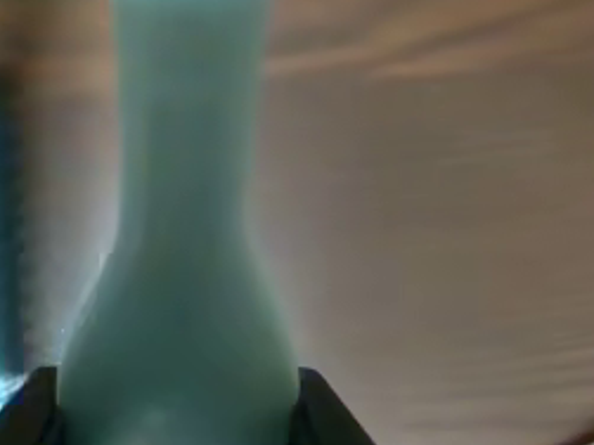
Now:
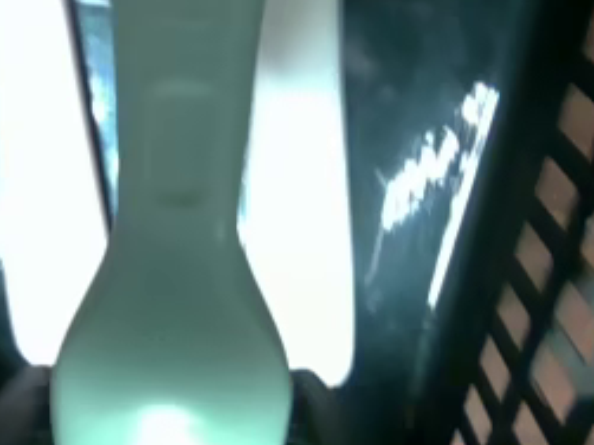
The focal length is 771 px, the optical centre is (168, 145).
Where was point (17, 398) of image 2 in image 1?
on the gripper
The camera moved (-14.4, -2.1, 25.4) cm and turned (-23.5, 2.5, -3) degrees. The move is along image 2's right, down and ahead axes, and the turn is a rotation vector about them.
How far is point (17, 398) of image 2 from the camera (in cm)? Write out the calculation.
Match in image 1: it moves with the camera, so can't triangulate
Estimated depth ~ 8.1 cm
